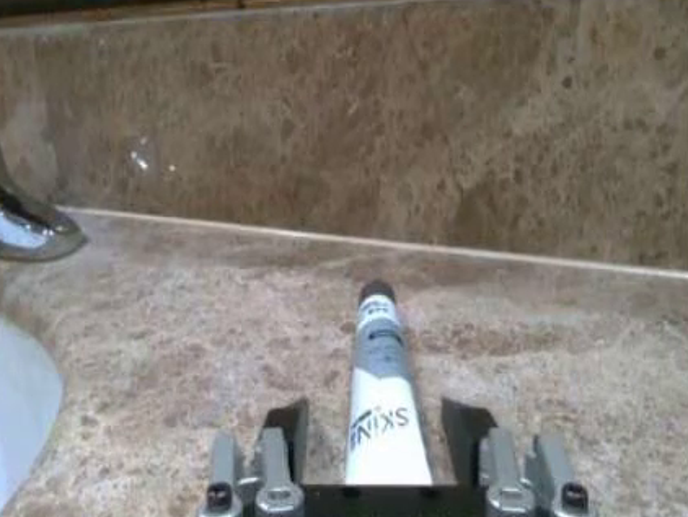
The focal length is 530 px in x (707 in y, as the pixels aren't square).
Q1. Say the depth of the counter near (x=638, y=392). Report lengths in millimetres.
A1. I'd say 242 mm.

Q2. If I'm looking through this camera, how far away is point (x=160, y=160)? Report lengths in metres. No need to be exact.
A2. 0.45 m from the camera.

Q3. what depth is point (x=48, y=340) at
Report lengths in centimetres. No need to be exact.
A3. Point (x=48, y=340) sits about 32 cm away.

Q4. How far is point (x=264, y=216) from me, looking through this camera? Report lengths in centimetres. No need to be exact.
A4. Somewhere near 42 cm.

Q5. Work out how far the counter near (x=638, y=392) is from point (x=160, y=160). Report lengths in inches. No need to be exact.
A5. It comes to 15 in.

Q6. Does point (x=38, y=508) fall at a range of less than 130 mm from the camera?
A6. no

